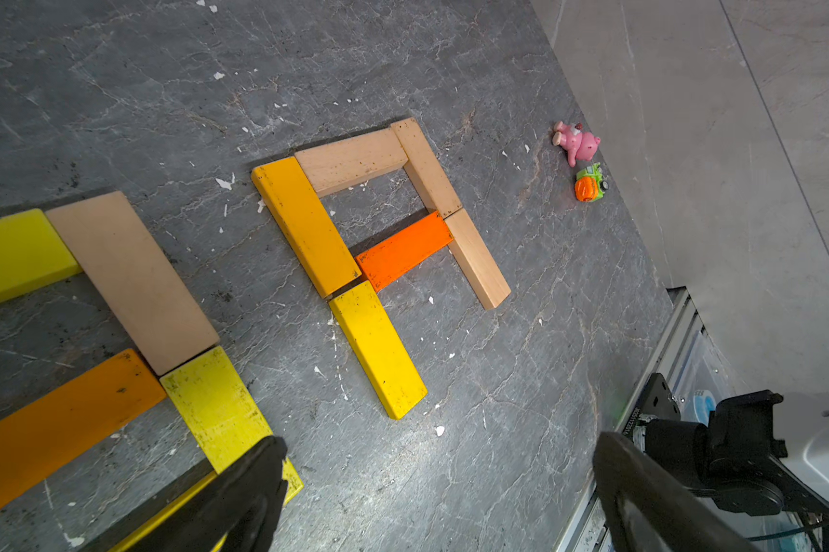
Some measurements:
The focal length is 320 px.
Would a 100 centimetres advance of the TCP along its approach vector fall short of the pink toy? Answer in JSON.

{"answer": false}

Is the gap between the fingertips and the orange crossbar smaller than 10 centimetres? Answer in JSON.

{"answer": false}

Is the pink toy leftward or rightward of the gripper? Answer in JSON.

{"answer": "right"}

